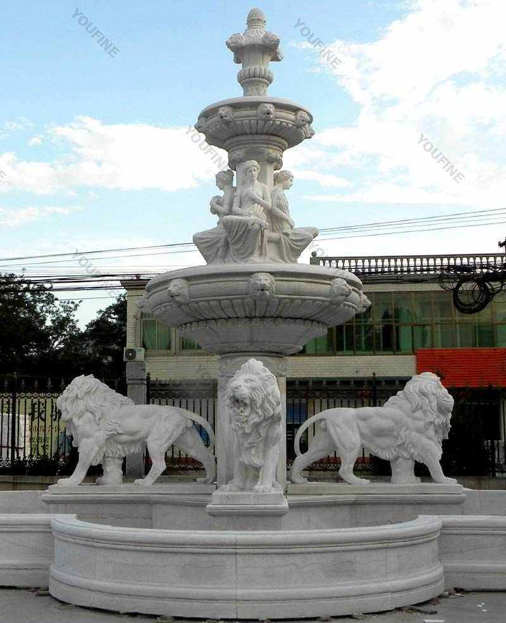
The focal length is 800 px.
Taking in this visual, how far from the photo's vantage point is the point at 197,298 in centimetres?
655

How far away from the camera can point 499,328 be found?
966 inches

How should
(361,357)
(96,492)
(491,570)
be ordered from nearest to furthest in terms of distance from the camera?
(491,570) → (96,492) → (361,357)

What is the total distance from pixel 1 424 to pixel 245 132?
852 cm

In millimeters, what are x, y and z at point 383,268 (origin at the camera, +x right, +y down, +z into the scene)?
(4021, -1314, 24641)

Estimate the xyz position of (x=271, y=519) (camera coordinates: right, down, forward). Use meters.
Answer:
(0.13, 1.50, 5.77)

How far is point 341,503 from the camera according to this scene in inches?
269

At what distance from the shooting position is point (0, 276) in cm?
3350

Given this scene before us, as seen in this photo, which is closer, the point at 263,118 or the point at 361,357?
the point at 263,118

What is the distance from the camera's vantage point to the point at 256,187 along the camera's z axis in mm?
7328

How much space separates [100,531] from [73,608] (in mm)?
550

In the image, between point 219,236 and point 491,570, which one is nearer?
point 491,570

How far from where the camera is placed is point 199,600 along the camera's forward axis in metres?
4.92

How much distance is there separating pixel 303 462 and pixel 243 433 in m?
1.68

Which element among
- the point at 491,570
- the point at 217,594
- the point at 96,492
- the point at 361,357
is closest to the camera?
the point at 217,594

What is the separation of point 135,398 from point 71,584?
7.59 meters

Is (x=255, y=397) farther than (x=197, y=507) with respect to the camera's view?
No

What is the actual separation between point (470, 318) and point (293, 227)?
1838 cm

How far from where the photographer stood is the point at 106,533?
523 centimetres

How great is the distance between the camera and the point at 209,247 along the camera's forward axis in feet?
24.1

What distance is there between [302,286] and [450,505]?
231cm

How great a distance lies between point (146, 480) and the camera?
714 cm

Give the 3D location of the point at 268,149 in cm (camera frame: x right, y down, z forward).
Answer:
(15, -153, 756)
